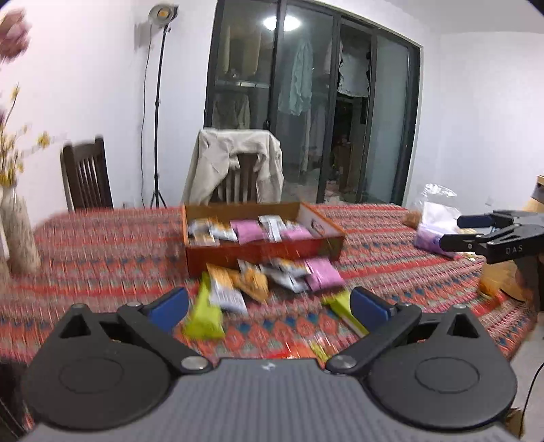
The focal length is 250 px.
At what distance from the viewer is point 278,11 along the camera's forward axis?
1662 mm

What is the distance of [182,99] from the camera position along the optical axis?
1655 millimetres

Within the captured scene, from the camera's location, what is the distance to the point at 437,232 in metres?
0.594

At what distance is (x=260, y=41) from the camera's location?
187.3 cm

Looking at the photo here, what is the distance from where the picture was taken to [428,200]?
2.338ft

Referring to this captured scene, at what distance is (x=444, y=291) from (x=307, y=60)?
104.30 inches

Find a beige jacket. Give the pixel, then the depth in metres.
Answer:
[212,158], 1.334 metres

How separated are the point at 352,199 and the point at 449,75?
6.632ft

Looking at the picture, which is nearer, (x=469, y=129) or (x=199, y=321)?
(x=199, y=321)

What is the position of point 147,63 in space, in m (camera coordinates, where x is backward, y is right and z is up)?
(-1.385, -0.877, 1.168)

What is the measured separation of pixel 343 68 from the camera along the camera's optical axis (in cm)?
259.6

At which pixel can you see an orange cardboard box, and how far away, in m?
(265, 253), 0.458 m

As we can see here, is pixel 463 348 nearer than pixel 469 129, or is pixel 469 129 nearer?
pixel 463 348

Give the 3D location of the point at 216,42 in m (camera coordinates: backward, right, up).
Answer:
(-1.614, -0.433, 1.484)

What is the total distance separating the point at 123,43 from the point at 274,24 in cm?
139.4

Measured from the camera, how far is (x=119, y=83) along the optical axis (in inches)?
42.98

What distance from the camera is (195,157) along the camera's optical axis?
4.409 feet

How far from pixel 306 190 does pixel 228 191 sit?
1395 mm

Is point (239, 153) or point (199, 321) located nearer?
point (199, 321)
